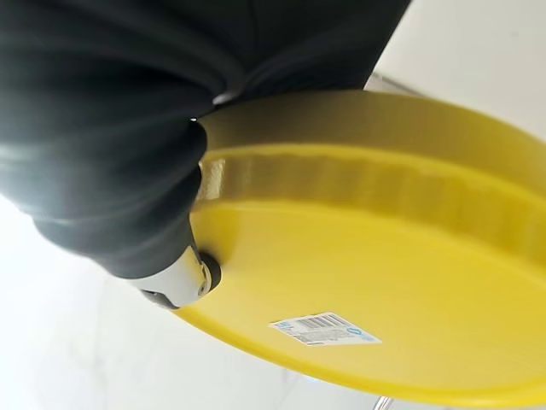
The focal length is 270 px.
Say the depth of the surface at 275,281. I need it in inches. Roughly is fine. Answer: About 5 in.
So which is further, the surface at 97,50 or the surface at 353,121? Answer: The surface at 353,121.
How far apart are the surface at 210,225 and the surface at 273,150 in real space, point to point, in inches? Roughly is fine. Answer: About 2 in.
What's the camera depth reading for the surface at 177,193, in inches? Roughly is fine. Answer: About 3 in.
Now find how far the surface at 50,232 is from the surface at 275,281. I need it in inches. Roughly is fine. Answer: About 3 in.
